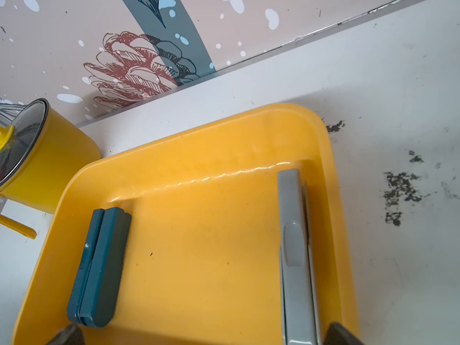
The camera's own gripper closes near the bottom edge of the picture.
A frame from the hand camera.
My hand camera: how far up or down to the yellow storage box at (196, 133) from my aim?
up by 2.7 cm
Checking alignment with the yellow storage box at (196, 133): does the arm go left or right?
left
Given the gripper's current pointing direction, how far ahead of the fingertips is the yellow storage box at (196, 133)?
20.5 cm
